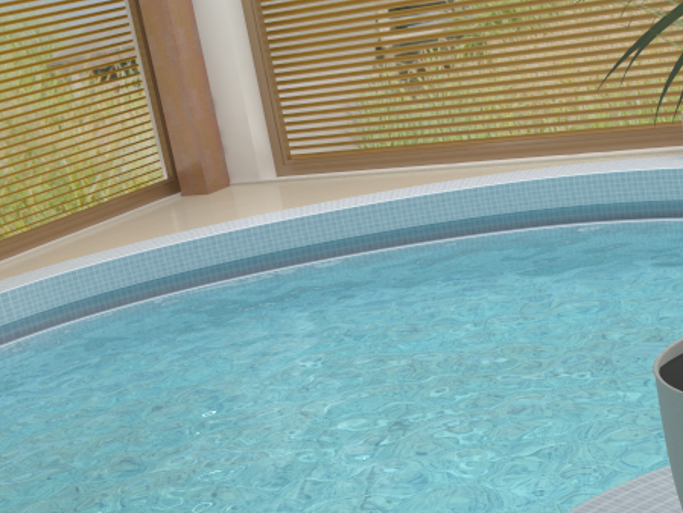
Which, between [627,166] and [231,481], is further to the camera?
[627,166]

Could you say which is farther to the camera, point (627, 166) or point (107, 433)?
point (627, 166)

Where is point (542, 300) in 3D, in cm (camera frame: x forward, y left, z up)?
(723, -108, -24)

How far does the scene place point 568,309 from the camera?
22.9 feet

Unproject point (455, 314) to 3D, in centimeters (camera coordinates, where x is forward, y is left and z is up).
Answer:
(729, -62, -31)

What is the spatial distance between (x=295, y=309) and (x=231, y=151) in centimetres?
357

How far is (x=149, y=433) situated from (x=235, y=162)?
208 inches

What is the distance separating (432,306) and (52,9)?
9.53 meters

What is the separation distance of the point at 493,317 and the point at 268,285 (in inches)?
82.9

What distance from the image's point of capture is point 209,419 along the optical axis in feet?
20.8

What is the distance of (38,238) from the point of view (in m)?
10.3

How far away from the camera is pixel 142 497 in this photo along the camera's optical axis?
5.53 m

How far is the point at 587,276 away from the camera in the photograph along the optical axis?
7530mm

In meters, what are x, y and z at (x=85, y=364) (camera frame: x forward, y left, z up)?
(7.71, 1.46, -0.62)

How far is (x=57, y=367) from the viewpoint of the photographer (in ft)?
25.5

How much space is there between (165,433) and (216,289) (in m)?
2.71

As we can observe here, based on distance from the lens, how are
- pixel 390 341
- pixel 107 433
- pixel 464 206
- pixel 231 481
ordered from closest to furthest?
1. pixel 231 481
2. pixel 107 433
3. pixel 390 341
4. pixel 464 206

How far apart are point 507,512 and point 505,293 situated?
114 inches

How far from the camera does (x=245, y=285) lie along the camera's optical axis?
8890 millimetres

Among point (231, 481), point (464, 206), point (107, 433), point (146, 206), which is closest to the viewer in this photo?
point (231, 481)

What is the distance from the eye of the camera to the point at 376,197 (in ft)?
30.2

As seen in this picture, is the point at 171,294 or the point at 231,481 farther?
the point at 171,294

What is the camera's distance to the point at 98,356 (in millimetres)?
7825
